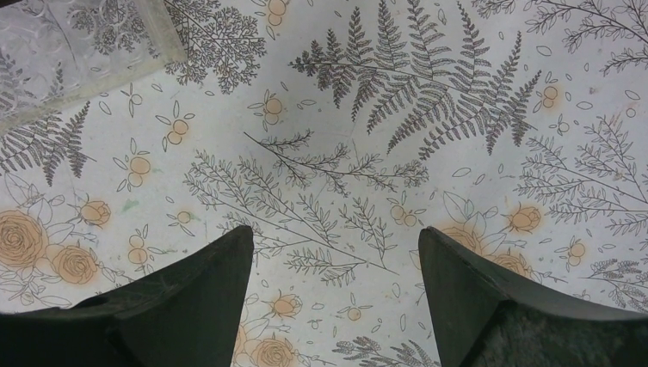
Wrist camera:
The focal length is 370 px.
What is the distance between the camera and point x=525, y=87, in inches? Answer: 9.2 inches
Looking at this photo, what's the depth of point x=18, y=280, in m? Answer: 0.254 meters
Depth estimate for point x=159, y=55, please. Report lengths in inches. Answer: 9.2 inches
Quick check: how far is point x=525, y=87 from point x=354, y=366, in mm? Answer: 222 millimeters
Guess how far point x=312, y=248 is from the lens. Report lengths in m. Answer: 0.250 meters
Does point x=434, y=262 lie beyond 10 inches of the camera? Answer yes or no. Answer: no
